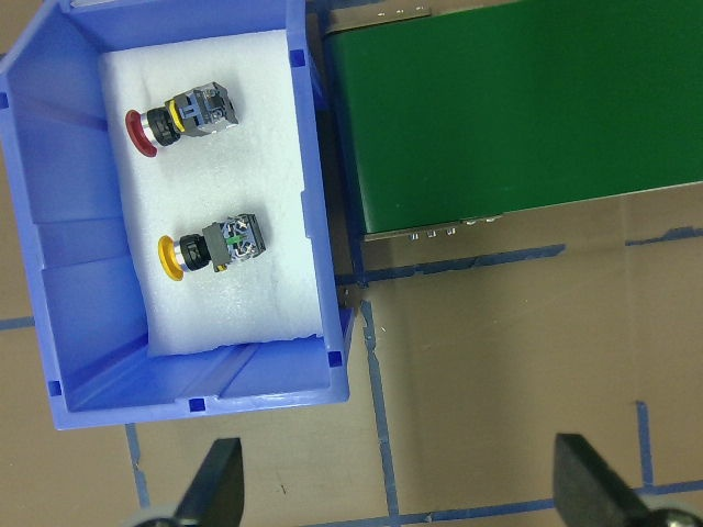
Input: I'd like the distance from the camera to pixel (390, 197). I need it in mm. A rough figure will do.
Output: 388 millimetres
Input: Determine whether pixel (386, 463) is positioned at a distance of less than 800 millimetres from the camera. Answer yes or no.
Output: Yes
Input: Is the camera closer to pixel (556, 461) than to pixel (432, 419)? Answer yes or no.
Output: Yes
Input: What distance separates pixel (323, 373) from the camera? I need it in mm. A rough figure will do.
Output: 364 millimetres
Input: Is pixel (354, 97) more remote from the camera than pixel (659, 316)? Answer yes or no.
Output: No
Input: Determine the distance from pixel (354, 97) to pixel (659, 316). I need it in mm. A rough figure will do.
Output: 328 millimetres
